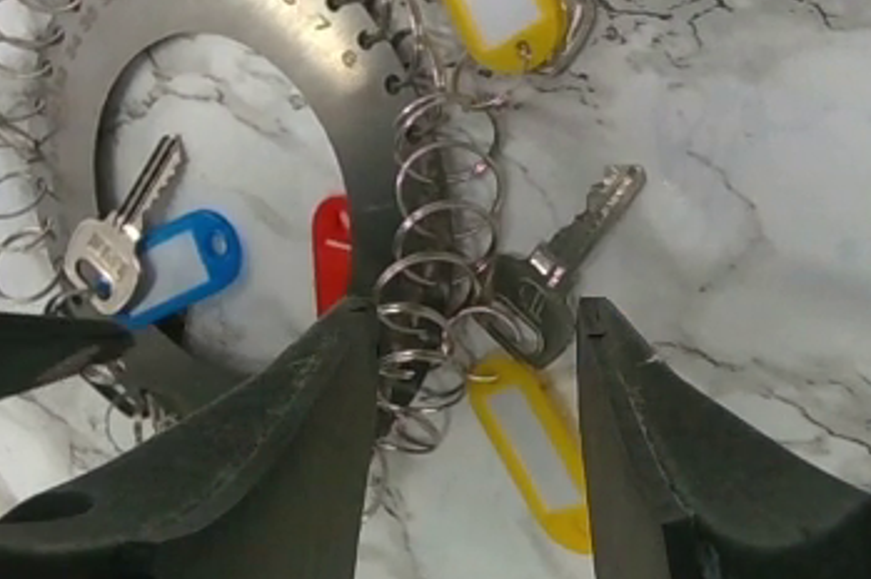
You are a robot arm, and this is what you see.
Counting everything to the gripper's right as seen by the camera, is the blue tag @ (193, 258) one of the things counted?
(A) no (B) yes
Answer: A
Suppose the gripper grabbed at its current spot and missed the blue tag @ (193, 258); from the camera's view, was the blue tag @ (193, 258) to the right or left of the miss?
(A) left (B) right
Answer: A
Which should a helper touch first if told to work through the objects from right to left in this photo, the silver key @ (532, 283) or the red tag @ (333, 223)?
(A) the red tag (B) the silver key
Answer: B
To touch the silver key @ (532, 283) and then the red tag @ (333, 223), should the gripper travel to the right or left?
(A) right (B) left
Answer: B
